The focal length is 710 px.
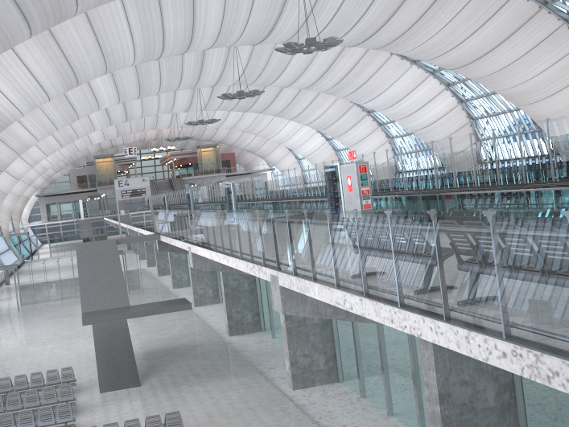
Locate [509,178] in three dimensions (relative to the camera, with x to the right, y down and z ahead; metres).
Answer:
(5.03, -0.79, 16.40)

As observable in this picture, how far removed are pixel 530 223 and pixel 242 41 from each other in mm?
46331

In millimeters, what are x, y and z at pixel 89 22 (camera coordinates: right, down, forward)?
(-11271, -11045, 40369)

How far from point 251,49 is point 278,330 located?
1458 inches

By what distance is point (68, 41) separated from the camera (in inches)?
1607

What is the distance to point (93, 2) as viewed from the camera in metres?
29.4

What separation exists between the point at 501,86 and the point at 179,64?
2652 cm

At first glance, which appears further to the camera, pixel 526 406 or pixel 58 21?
pixel 58 21

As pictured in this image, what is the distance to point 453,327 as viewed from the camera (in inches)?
266

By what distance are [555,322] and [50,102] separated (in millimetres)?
58154

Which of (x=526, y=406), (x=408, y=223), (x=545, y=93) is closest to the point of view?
(x=408, y=223)

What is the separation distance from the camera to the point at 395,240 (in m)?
7.68

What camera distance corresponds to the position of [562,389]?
532 centimetres

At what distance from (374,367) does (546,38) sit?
1456 inches

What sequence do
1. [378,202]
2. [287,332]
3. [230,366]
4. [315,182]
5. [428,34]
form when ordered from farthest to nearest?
[428,34] → [315,182] → [230,366] → [287,332] → [378,202]

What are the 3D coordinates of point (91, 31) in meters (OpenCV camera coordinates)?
(-11.37, -10.71, 41.07)

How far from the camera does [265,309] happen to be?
3217 cm

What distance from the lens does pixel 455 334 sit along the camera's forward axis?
6.72 m

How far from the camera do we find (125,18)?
136ft

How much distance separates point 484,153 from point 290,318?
29.0ft

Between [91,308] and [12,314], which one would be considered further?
[12,314]

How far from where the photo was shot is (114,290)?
2573cm
